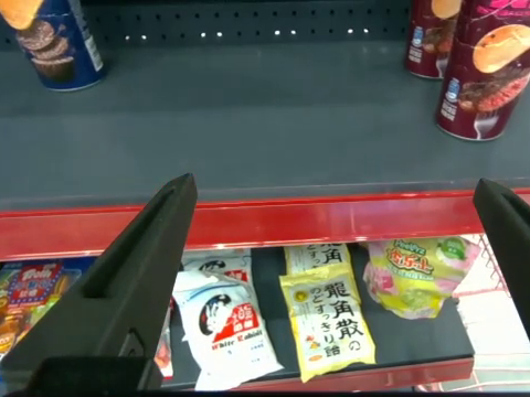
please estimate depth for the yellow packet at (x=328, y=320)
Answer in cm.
61.4
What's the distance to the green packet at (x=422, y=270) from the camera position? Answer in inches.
22.5
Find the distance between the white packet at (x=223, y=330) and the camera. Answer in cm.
57.8
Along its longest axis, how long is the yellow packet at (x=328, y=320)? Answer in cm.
18.0
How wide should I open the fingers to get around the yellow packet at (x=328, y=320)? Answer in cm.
11.8
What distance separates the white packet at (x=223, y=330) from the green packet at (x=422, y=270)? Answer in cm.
32.8
